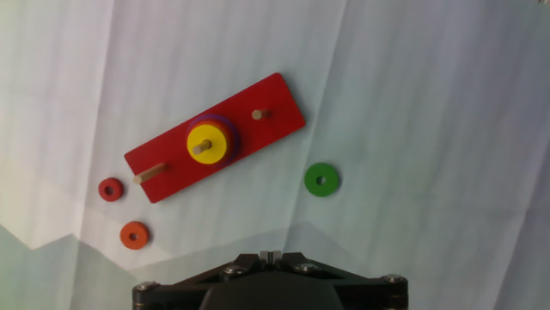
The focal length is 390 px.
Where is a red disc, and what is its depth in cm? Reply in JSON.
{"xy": [112, 188], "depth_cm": 40.6}
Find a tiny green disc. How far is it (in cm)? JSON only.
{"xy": [321, 180], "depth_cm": 39.2}
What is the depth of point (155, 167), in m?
0.37
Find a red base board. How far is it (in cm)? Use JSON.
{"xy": [268, 96], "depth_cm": 37.3}
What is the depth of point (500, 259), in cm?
39.7
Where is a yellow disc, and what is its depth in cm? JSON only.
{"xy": [204, 133], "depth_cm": 35.3}
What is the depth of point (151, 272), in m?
0.42
